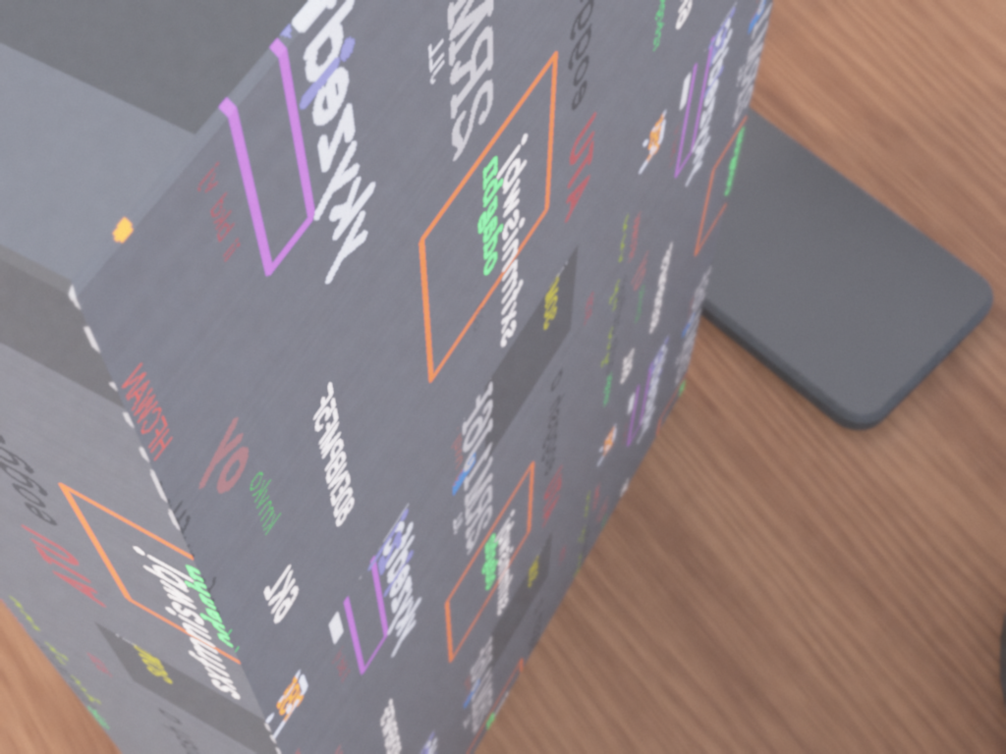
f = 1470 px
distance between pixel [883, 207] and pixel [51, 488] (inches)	14.3
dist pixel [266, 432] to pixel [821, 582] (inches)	11.4
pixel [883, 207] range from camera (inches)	18.6
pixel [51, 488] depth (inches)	6.4
